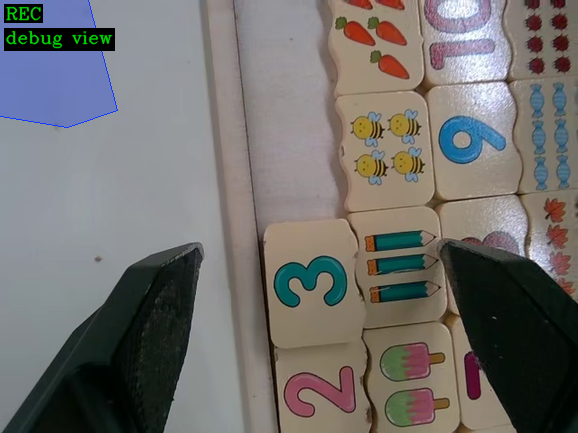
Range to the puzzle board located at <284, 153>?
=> 10.9 cm
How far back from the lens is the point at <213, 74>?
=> 11.0 cm
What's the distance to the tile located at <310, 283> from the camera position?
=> 10.4 cm
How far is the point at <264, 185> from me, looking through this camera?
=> 10.9 cm
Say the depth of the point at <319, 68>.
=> 11.0 cm
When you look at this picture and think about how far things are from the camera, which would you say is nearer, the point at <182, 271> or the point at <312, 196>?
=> the point at <182, 271>
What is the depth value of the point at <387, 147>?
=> 10.8 cm
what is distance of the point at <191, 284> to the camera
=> 9.0 cm
